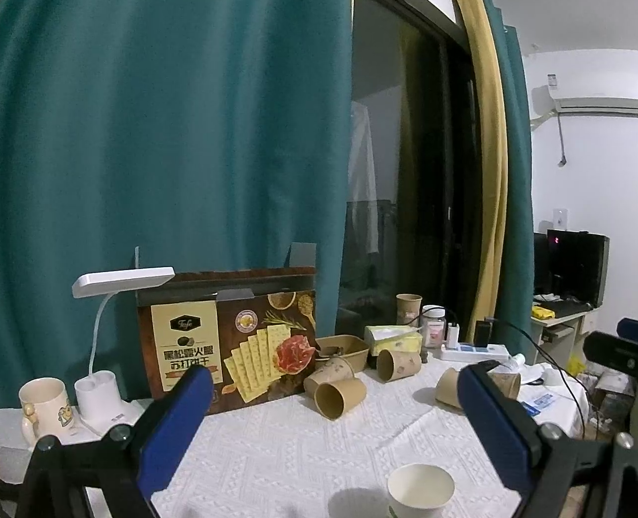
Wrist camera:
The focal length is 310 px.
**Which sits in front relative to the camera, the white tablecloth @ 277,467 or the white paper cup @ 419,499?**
I'd say the white paper cup.

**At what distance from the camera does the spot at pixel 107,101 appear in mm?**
Its depth is about 400 millimetres.

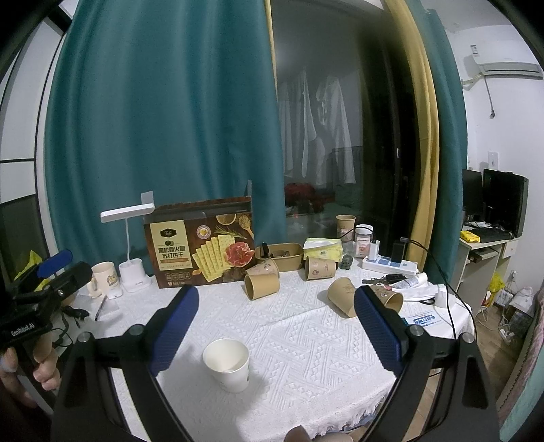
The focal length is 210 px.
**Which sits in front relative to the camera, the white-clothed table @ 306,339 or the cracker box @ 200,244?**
I'd say the white-clothed table.

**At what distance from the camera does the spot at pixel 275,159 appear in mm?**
Its depth is about 630 millimetres.

